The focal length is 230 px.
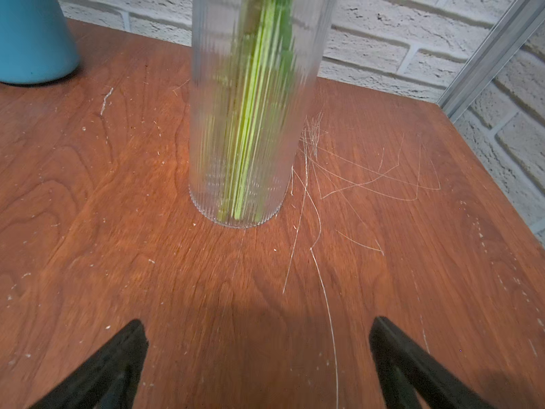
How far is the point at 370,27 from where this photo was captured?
0.38 metres

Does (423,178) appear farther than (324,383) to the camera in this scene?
Yes

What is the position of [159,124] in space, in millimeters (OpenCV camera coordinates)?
(-127, -84, 246)

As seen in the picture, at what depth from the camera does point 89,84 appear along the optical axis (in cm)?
25.9

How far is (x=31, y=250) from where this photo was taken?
14.7cm

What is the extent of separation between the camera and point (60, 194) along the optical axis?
0.572 feet

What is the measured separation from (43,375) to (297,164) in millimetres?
241

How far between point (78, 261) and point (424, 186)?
1.125ft

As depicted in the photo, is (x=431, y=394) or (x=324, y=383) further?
(x=324, y=383)

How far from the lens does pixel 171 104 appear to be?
271mm

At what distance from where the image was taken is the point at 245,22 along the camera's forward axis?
0.11 m

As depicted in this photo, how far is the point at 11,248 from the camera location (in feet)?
0.48

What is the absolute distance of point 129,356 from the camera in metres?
0.08

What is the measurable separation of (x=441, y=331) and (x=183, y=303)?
190mm

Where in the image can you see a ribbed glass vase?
[244,141]

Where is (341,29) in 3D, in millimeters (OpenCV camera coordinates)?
(111, -269, 379)

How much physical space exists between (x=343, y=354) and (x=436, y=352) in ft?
0.23

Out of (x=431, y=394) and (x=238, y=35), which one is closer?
(x=431, y=394)
